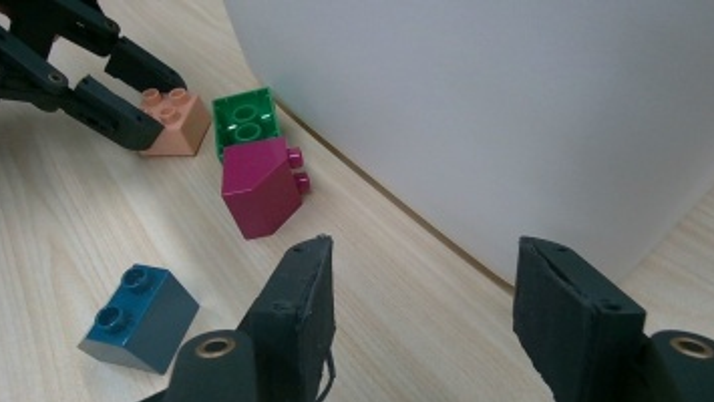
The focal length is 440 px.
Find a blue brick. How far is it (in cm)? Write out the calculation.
Position in the image: (135, 336)
Edges: (119, 364), (170, 275)
Span in the image = √((170 − 119)² + (364 − 275)²) = 103 px
Physical span ≈ 3.8 cm
Distance from the camera = focal length × physical span / span in the image = 440 × 3.8 / 103 = 16.2 cm
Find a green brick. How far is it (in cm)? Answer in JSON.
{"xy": [244, 111], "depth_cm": 23.3}
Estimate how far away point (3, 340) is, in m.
0.18
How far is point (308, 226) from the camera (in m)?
0.21
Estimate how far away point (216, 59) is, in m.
0.30
